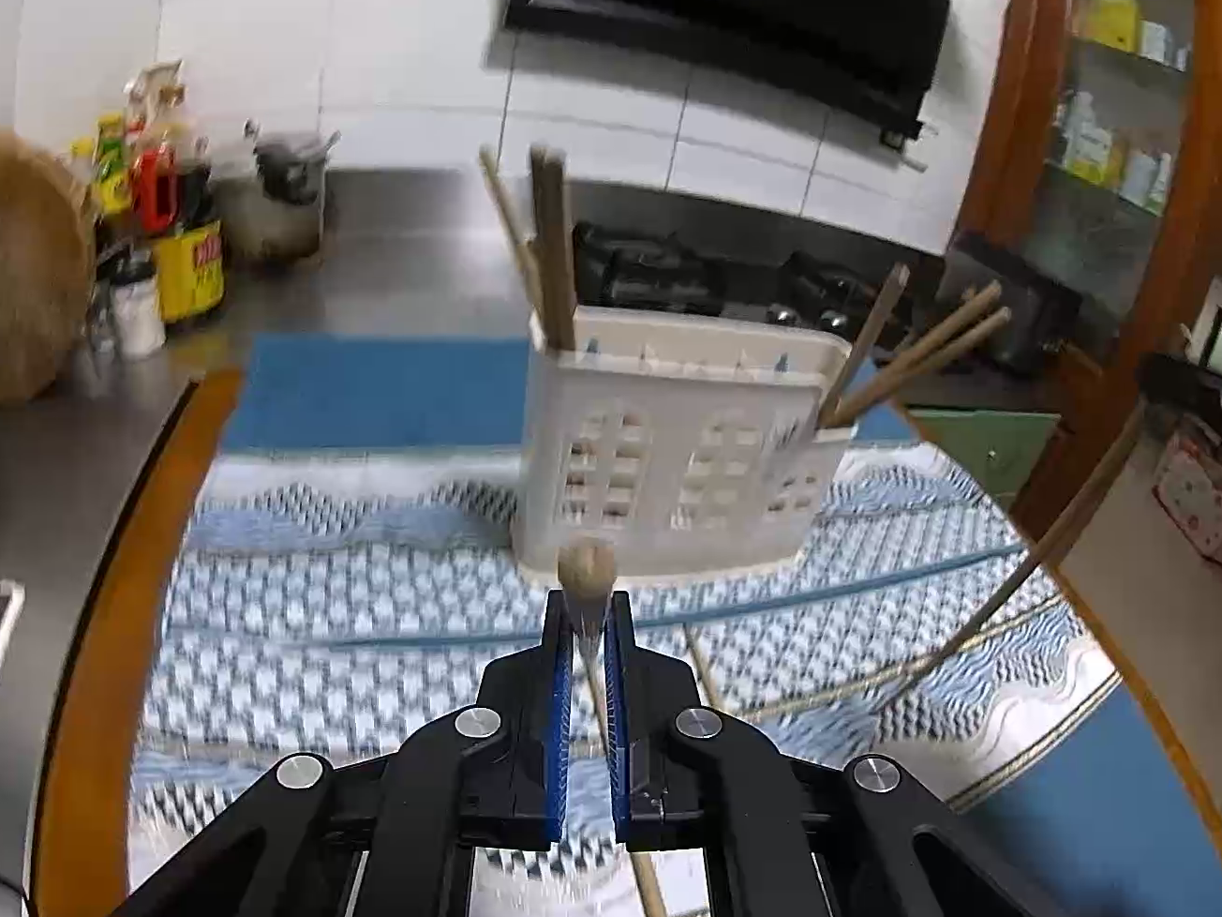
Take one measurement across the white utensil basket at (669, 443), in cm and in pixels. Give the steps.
True size ≈ 15.3 cm
Edge pixels: (673, 575), (696, 317)
Apparent size = sqrt((696 - 673)^2 + (575 - 317)^2) = 259 px
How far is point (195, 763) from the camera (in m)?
0.194
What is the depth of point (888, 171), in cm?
109.5
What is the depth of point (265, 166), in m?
0.589
